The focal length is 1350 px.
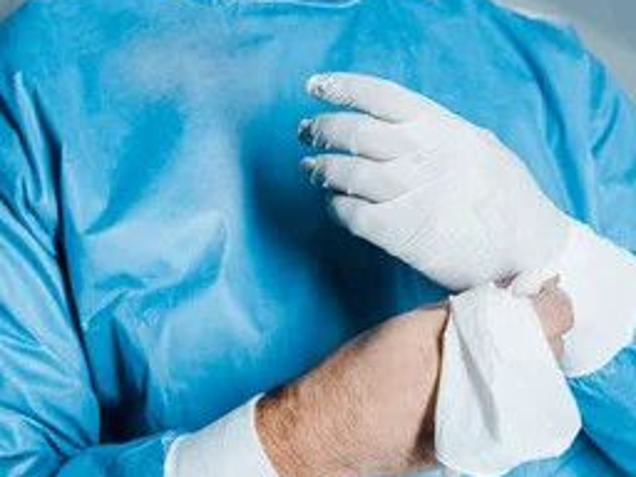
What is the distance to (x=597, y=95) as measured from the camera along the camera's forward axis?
112cm

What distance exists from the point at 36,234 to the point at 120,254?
0.20 ft

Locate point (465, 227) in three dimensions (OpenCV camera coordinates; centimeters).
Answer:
(9, -1, 84)

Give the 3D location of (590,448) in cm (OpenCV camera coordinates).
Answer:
(20, 16, 105)

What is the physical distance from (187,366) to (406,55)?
0.31 m

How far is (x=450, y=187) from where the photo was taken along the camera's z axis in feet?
2.74

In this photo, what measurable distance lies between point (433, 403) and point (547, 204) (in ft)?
0.52

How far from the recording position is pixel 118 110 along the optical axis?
3.22ft

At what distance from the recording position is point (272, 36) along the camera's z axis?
1037 millimetres

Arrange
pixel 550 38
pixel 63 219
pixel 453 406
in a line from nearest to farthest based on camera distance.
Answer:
pixel 453 406, pixel 63 219, pixel 550 38

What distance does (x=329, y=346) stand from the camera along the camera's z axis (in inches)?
38.6

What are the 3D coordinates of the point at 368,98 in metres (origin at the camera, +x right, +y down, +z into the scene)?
(0.03, -0.09, 0.85)

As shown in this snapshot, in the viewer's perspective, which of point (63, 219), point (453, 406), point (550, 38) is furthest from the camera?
point (550, 38)

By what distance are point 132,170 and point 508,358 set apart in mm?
316

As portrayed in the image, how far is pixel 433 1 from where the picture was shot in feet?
3.70

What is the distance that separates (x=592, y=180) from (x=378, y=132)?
0.29 m

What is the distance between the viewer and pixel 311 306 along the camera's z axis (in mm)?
978

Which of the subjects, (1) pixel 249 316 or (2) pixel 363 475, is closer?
(2) pixel 363 475

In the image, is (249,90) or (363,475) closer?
(363,475)

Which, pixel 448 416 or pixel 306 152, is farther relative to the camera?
pixel 306 152

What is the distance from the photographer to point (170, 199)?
955 mm

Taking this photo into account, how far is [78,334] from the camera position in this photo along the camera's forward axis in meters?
0.94

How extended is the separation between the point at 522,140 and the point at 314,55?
6.7 inches
